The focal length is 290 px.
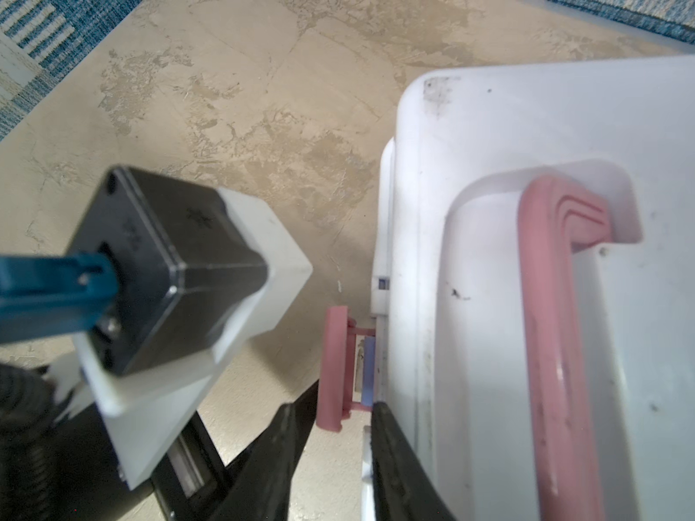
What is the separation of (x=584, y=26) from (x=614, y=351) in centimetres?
33.8

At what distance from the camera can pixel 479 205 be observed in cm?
12.1

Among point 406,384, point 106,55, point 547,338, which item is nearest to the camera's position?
point 547,338

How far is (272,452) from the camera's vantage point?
72mm

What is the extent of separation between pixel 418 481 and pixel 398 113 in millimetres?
127

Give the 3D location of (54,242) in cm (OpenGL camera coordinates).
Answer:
(-30.6, 1.7, -29.0)

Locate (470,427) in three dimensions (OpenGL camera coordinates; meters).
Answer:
(0.041, -0.052, -0.101)

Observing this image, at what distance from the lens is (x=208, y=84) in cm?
32.9

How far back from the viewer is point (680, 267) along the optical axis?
3.85 inches

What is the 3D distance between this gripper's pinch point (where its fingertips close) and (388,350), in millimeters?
31

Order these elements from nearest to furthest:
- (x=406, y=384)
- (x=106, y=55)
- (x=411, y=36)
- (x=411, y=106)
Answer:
1. (x=406, y=384)
2. (x=411, y=106)
3. (x=411, y=36)
4. (x=106, y=55)

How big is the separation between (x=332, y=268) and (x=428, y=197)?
14.4 cm

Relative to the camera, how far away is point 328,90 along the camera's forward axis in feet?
0.998

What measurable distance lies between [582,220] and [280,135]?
26.6 cm

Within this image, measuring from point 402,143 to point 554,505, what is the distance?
11.7 centimetres

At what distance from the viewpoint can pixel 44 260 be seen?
4.9cm

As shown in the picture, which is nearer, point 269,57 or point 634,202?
point 634,202

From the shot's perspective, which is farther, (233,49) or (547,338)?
(233,49)

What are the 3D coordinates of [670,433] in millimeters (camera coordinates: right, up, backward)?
(89, -45, -86)

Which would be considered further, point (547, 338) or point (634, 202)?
point (634, 202)

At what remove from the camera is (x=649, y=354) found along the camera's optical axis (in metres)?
0.092

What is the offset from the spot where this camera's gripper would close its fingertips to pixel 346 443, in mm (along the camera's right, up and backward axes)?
(5, -72, -115)

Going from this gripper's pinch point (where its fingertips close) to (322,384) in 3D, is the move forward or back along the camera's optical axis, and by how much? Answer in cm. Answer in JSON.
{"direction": "forward", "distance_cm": 4.1}

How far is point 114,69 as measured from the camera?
35.8 cm

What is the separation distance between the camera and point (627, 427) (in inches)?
3.45

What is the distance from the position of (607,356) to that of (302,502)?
201 mm

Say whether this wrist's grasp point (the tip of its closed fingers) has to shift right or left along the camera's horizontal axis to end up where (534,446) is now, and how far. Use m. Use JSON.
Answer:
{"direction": "right", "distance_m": 0.053}
